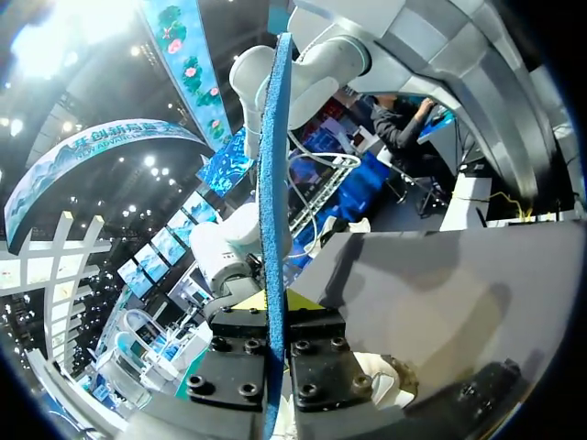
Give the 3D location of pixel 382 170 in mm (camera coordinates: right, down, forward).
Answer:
(1399, -720, 2529)

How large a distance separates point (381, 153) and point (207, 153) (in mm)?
5571

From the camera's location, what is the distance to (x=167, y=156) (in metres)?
4.43

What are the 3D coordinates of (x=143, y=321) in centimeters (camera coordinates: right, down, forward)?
(-414.1, 294.6, 387.5)

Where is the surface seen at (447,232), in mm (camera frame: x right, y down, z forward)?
(336, 27, 304)

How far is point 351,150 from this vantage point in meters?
2.22

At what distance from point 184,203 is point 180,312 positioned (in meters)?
3.58

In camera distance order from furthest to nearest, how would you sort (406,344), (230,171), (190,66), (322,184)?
(190,66)
(322,184)
(230,171)
(406,344)

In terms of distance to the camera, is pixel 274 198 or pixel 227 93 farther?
pixel 227 93

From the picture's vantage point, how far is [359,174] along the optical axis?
8.280 ft

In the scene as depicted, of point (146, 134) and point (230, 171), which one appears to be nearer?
point (230, 171)

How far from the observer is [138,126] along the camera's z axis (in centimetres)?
299.8

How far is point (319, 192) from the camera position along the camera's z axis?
2534mm

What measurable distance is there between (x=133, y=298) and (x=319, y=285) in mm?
6777

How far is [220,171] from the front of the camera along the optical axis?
7.552ft

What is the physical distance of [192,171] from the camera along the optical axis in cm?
573.2

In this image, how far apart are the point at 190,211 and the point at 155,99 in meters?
3.80

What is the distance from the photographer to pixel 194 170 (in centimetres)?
577.6

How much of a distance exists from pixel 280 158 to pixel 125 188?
579.8 cm

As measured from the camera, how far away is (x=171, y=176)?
16.753 ft

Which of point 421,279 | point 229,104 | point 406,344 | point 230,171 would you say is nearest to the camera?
point 406,344

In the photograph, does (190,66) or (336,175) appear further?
(190,66)

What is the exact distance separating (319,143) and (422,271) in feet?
8.00
